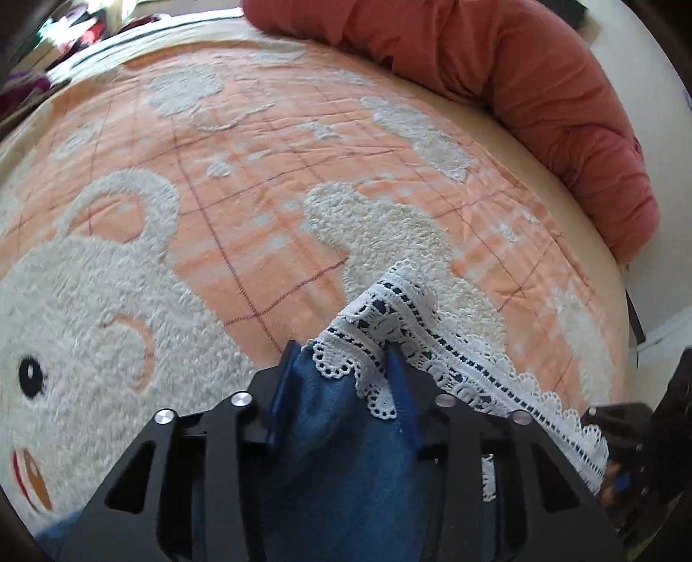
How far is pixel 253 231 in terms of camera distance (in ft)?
0.460

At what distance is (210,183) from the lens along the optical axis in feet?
0.486

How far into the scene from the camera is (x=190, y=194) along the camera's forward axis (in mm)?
141

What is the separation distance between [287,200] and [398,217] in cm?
7.2

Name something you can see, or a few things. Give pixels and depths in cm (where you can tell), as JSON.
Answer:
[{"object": "red bolster", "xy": [541, 87]}, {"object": "orange blanket", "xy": [268, 225], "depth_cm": 14.4}]

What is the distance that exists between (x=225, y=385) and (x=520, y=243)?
9.35 inches

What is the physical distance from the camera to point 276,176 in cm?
16.3

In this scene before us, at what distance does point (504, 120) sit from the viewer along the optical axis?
372 mm

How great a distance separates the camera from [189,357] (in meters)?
0.101

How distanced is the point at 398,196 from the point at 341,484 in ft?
0.571

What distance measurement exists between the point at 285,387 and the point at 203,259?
3.22 inches

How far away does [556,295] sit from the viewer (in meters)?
0.174

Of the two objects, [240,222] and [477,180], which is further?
[477,180]

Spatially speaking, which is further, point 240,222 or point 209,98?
point 209,98

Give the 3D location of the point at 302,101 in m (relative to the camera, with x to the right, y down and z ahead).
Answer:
(-0.042, -0.185, 0.220)

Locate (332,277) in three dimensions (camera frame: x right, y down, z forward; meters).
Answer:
(-0.006, -0.004, 0.137)

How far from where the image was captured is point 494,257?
0.173m

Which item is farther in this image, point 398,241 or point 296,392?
point 398,241
